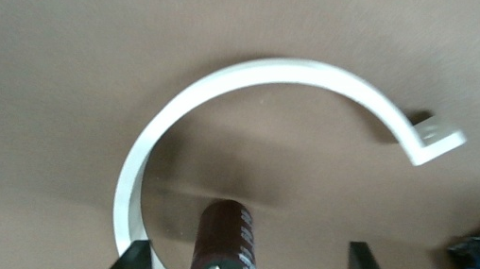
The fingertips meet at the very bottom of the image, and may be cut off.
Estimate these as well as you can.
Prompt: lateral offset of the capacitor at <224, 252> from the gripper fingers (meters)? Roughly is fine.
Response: left by 0.01

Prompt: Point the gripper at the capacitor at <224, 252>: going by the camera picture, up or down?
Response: up

